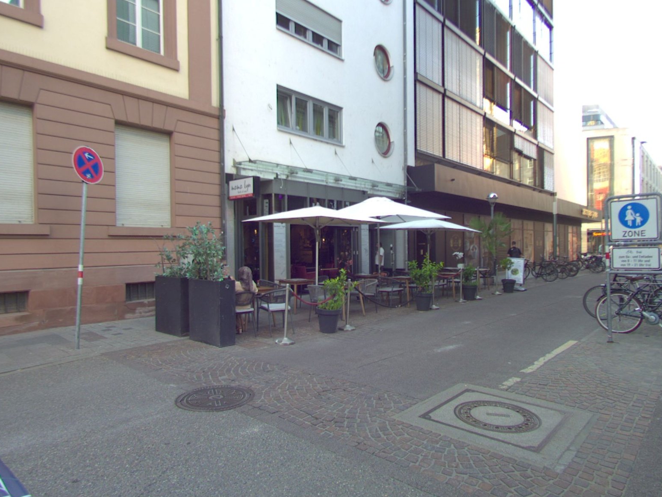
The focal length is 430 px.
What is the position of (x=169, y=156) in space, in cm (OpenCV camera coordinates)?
(-376, -207, 985)

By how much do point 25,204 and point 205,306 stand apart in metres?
4.24

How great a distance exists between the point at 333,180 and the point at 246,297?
24.7 feet

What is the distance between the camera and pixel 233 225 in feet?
36.1

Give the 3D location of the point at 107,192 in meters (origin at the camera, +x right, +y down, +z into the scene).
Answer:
(-4.56, -1.11, 8.64)

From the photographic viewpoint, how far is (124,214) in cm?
913

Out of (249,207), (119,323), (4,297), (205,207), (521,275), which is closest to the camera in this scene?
(4,297)

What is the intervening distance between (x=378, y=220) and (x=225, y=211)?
4070 millimetres

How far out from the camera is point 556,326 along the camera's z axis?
8305mm

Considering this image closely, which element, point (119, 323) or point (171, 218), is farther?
point (171, 218)

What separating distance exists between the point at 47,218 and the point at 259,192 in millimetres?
4336

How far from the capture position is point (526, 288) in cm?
1684

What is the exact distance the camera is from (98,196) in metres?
8.54

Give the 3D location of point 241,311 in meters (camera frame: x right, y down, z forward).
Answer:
(-1.51, 1.03, 7.17)

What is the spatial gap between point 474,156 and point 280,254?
13.8 metres

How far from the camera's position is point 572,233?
36.5 metres

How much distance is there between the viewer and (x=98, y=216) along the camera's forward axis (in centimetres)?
853

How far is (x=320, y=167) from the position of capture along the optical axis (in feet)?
44.1

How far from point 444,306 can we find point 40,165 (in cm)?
966

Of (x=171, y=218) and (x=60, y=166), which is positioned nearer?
(x=60, y=166)

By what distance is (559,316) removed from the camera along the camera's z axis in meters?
9.76

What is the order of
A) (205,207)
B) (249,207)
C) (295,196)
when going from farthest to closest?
(249,207)
(295,196)
(205,207)

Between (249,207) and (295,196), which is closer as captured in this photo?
(295,196)
